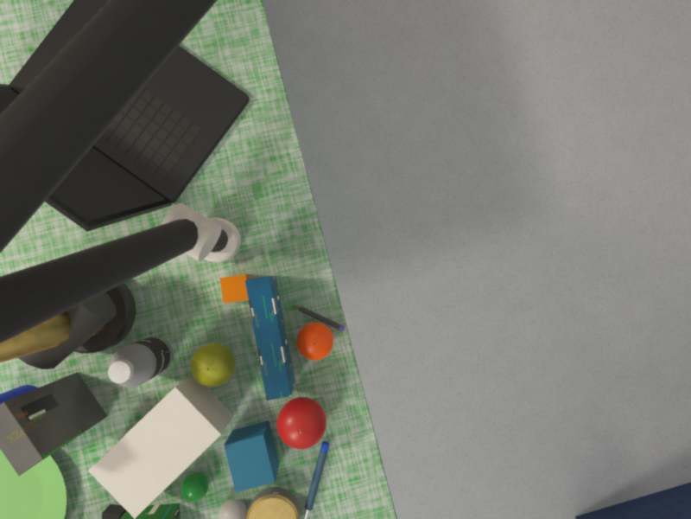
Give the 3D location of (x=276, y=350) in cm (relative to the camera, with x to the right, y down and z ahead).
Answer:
(-10.2, 13.6, 69.5)

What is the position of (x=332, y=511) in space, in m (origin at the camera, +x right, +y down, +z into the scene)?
(-0.021, 0.423, 0.783)

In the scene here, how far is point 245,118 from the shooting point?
793mm

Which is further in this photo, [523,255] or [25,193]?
[523,255]

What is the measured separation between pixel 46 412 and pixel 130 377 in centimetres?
12.4

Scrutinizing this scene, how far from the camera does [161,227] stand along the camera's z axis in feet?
1.727

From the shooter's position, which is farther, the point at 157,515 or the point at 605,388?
the point at 605,388

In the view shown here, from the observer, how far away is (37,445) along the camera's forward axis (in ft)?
1.962

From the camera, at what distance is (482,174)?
152.2 cm

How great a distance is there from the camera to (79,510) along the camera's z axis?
2.508ft

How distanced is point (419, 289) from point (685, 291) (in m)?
0.887

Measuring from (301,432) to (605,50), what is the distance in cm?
157.9

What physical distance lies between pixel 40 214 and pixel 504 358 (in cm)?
132.1

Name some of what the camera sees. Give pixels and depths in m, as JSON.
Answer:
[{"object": "box", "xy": [252, 456], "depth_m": 0.712}, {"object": "marker", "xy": [316, 478], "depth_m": 0.770}, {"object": "pencil", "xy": [320, 317], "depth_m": 0.781}, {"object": "block", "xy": [234, 288], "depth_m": 0.744}]

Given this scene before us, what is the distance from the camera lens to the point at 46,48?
2.522ft

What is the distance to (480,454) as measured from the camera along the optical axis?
1.499 meters

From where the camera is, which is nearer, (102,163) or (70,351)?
(70,351)

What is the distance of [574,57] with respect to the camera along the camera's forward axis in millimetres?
1545
